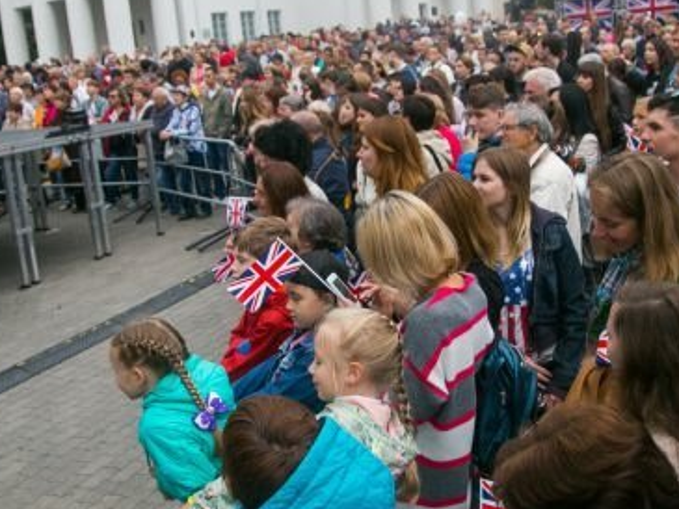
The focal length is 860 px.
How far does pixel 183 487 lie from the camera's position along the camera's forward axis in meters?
3.49

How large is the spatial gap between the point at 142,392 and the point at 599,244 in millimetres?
2085

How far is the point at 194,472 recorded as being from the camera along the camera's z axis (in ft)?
11.4

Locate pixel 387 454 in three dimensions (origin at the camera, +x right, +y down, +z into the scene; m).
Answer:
(0.15, 0.61, 2.64)

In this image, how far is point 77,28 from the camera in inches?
1723

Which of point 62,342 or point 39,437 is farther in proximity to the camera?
point 62,342

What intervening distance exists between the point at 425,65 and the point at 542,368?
1339cm

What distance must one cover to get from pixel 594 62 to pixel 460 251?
16.2 feet

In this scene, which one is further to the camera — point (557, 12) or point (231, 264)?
point (557, 12)

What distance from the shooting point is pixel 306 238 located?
4.26 meters

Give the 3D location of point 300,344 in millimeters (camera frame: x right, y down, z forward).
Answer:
(-175, 406, 3901)

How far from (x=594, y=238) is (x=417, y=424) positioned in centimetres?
127

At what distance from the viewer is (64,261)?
1215 cm

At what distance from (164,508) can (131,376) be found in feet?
6.97

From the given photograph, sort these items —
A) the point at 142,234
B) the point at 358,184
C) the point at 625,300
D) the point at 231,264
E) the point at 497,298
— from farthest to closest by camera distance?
the point at 142,234 > the point at 358,184 > the point at 231,264 > the point at 497,298 > the point at 625,300

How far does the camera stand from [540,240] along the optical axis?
428 cm

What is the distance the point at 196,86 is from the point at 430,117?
522 inches

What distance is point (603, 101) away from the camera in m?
8.25

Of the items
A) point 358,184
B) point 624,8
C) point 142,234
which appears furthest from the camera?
point 624,8

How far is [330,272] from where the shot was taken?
13.1 ft

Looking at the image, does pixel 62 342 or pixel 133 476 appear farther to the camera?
pixel 62 342

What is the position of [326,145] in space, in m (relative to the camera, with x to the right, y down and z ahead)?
(-0.12, -1.03, 8.15)

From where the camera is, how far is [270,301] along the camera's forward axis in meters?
4.29
